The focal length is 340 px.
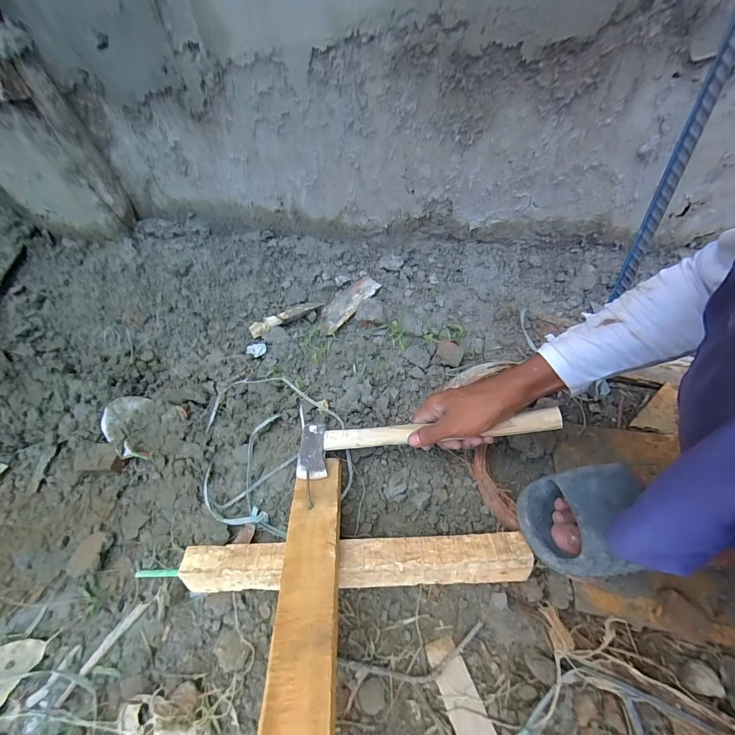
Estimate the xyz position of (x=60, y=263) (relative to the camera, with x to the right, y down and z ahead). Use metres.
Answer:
(-0.810, -0.274, 0.886)

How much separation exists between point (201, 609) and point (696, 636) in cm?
53.7

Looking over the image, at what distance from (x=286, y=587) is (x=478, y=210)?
0.746m

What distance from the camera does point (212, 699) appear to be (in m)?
0.342

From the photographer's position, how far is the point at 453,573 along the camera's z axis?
37.7 cm

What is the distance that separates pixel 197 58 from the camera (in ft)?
1.945

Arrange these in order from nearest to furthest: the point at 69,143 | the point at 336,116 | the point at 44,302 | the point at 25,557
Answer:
the point at 25,557 → the point at 336,116 → the point at 69,143 → the point at 44,302

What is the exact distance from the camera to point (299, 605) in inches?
12.73

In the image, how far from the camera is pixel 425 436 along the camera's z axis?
41.3 cm

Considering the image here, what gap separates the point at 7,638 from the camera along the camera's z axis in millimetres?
402

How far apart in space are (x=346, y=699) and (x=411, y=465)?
0.257 meters

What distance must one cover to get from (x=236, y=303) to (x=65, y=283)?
18.75 inches

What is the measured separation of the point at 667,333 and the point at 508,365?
0.194 metres

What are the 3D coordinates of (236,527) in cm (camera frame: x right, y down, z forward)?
(-17.5, 21.3, 44.8)

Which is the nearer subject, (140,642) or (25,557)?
(140,642)

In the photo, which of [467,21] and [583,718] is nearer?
[583,718]

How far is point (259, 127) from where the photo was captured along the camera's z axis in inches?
26.28

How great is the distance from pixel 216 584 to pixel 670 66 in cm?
94.1

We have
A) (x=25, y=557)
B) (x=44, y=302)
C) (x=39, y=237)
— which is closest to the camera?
(x=25, y=557)

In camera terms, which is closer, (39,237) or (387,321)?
(387,321)

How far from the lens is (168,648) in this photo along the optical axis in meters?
0.379

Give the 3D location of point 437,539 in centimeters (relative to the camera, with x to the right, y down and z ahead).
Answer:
(8.1, 19.9, 38.7)

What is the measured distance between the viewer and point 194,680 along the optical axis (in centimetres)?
35.1
